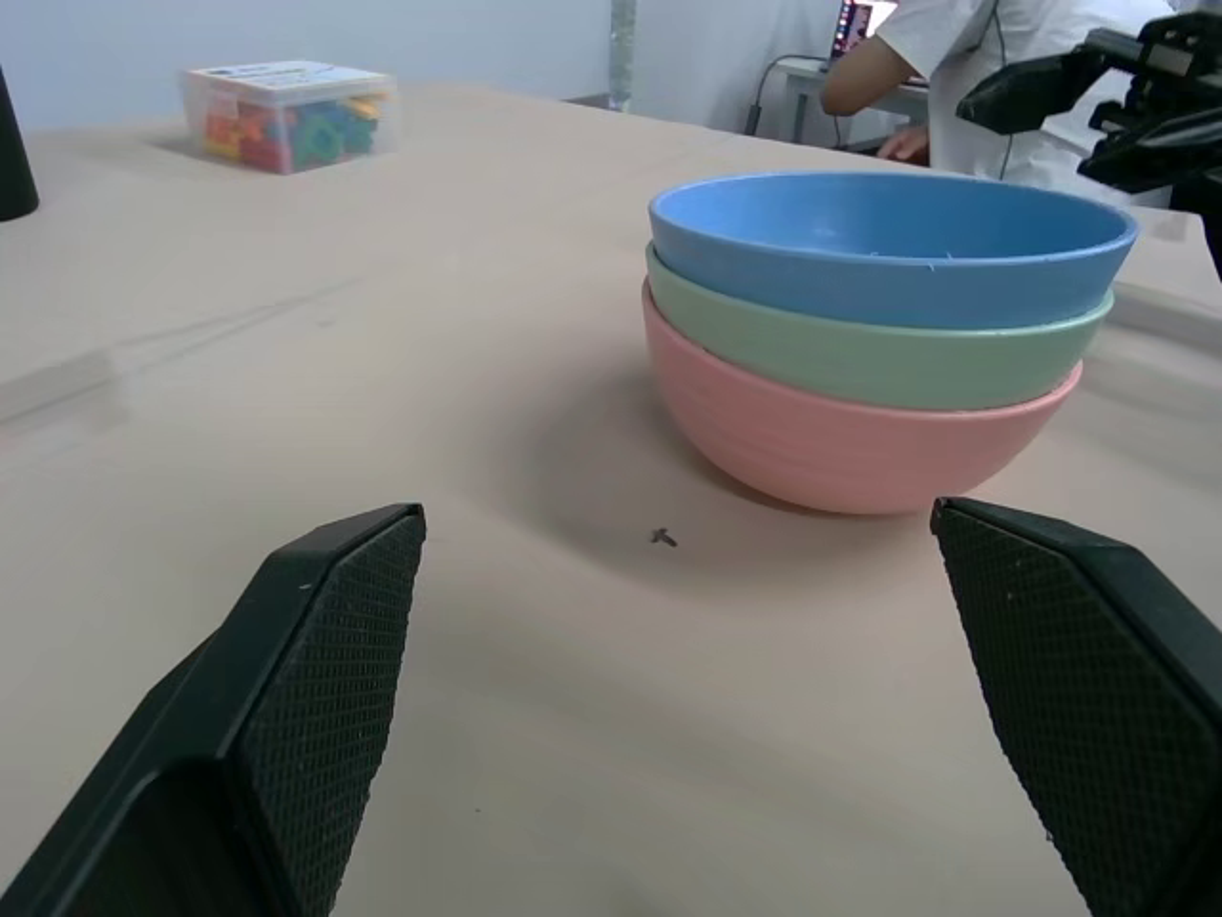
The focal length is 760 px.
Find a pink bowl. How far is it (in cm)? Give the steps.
Pixel: (812, 449)
Endpoints: (660, 384), (1023, 449)
Size in the image = sqrt((1023 - 660)^2 + (449 - 384)^2) = 369 px
True size: about 10.2 cm
Distance from the camera = focal length * true size / size in the image = 760 * 10.2 / 369 = 21.0 cm
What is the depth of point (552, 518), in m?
0.229
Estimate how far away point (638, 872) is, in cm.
14.1
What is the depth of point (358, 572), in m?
0.079
